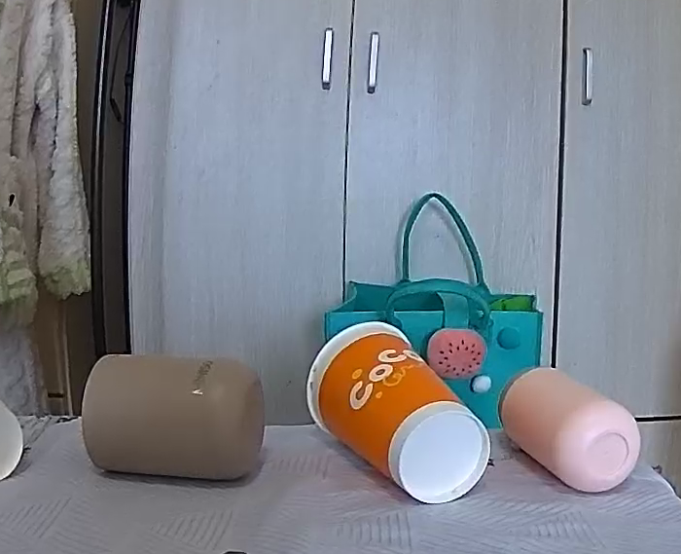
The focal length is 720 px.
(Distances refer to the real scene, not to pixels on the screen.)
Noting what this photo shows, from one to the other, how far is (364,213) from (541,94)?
1.157ft

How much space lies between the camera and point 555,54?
114.6 centimetres

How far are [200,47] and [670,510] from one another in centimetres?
100.5

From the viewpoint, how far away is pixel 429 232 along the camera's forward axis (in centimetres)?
115.1

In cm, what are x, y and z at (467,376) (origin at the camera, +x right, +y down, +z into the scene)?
(17.0, 13.3, 95.6)

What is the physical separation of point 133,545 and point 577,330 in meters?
0.98

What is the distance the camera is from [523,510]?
0.39 meters

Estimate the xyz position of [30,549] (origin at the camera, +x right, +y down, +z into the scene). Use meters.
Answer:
(-0.167, 0.131, 0.333)

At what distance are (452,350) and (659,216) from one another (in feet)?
1.64

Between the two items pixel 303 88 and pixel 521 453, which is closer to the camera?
pixel 521 453

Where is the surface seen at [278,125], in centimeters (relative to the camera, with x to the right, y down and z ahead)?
(-10.3, -24.3, 114.5)

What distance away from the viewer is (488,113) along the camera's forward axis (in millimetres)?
1150

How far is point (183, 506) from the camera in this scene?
39.7 centimetres

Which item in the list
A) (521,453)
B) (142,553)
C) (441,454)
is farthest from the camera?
(521,453)

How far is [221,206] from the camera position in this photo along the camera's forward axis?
115.0 centimetres

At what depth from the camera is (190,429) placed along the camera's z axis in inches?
16.51

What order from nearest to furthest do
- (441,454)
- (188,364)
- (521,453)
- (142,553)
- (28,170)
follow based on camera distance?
(142,553)
(441,454)
(188,364)
(521,453)
(28,170)

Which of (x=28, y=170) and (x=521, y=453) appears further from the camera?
(x=28, y=170)

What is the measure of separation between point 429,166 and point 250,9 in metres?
0.40

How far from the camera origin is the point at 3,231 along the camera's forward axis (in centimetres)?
89.5

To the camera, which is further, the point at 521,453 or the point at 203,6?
the point at 203,6

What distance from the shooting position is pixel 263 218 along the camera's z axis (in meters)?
1.15

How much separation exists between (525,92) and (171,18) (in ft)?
1.95
